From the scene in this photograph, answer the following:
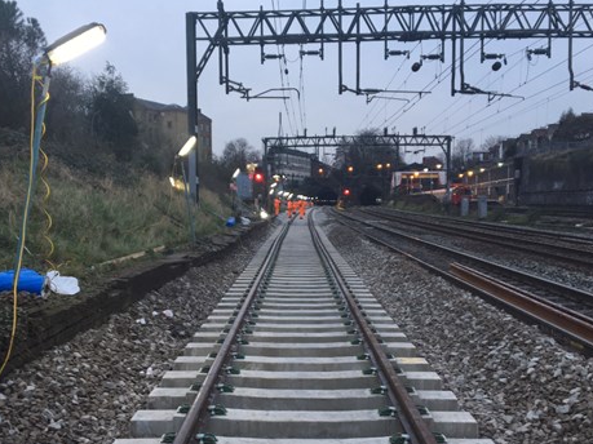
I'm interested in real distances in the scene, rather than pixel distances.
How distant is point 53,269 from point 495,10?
1833 centimetres

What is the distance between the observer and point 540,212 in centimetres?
3729

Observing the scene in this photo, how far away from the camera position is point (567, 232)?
25.1 m

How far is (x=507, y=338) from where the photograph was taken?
279 inches

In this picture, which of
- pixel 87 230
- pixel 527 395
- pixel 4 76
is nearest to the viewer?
pixel 527 395

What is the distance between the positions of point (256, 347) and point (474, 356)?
259 cm

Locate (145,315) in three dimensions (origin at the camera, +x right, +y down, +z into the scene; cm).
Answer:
(-211, 131, 819)

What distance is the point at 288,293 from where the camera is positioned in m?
11.0

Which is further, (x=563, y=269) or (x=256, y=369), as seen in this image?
(x=563, y=269)

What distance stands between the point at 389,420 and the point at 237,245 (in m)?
15.5

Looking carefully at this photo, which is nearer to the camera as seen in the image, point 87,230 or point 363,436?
point 363,436

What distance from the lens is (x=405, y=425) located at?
4.46 m

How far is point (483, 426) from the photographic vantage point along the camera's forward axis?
498 cm

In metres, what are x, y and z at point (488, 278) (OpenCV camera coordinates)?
(3.73, 1.09, 11.36)

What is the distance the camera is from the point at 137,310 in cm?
821

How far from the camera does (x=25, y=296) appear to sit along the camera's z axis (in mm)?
6254

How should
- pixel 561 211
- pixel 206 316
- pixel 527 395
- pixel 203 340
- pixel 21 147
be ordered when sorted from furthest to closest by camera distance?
pixel 561 211 > pixel 21 147 > pixel 206 316 > pixel 203 340 > pixel 527 395

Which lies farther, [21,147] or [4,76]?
[4,76]

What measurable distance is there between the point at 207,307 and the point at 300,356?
3.56 metres

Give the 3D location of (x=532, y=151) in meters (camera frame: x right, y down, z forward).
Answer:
(25.49, -7.59, 63.15)

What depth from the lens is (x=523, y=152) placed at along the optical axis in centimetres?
6634

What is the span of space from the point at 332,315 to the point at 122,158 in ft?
87.6

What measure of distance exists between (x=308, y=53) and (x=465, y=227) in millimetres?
13897
